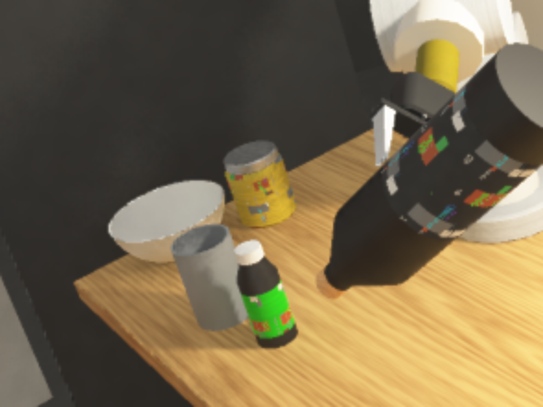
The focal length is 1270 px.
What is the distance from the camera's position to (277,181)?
1674 millimetres

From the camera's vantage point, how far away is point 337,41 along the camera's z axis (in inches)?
87.43

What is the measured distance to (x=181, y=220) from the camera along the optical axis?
69.42 inches

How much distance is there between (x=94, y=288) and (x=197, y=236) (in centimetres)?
23.7

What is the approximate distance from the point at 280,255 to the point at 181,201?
0.702ft

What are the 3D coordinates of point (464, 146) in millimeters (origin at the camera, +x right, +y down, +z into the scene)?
(150, -44, 995)

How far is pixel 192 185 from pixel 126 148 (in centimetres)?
35.4

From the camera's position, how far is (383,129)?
110.3 centimetres

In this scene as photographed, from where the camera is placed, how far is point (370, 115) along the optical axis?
1128mm

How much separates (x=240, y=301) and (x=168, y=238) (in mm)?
180

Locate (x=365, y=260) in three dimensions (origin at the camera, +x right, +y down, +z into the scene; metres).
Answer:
(0.081, 0.049, 1.102)

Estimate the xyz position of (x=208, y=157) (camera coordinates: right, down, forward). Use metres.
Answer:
(-0.106, -0.078, 2.159)

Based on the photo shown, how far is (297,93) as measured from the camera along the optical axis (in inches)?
86.97

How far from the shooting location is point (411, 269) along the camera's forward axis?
1107 millimetres

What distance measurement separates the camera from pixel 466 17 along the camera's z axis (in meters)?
1.200

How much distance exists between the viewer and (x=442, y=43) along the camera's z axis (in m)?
1.197
